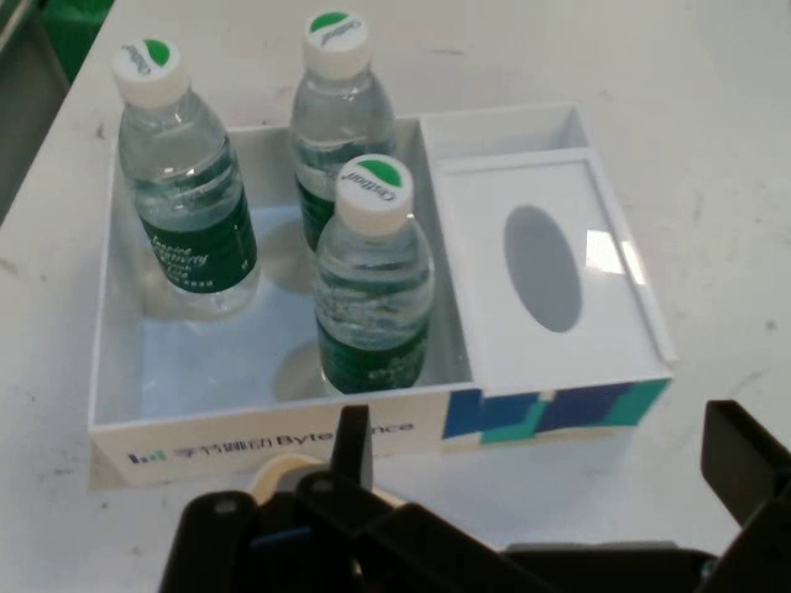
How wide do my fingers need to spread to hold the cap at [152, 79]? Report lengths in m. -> 0.029 m.
